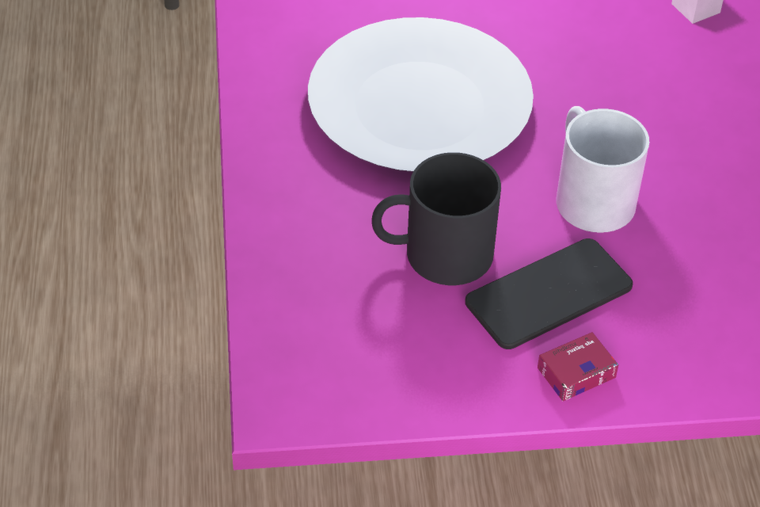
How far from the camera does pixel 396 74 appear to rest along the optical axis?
177.7 cm

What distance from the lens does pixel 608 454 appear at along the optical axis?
7.705 feet

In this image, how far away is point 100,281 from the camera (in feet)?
8.365

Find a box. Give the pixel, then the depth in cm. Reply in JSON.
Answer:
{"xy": [577, 366], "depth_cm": 148.8}

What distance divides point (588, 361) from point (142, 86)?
61.03 inches

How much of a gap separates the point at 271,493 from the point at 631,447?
1.764ft

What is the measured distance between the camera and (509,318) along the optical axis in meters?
1.543

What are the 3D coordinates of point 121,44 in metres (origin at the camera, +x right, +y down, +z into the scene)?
(-0.477, -0.385, 2.928)

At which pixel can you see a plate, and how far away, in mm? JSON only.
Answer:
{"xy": [419, 92], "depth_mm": 1758}

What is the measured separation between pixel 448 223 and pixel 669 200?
283 millimetres

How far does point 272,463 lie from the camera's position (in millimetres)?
1462

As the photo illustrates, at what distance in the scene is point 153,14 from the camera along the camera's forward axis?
2.986 metres

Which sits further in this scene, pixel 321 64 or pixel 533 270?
pixel 321 64

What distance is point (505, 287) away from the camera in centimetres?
156.8

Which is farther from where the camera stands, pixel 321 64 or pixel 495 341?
pixel 321 64

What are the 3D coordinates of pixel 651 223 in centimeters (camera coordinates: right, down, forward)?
(28.1, -3.1, 164.0)

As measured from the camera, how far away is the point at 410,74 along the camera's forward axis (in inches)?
69.96

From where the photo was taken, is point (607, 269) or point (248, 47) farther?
point (248, 47)

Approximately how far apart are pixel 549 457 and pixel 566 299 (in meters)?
0.827
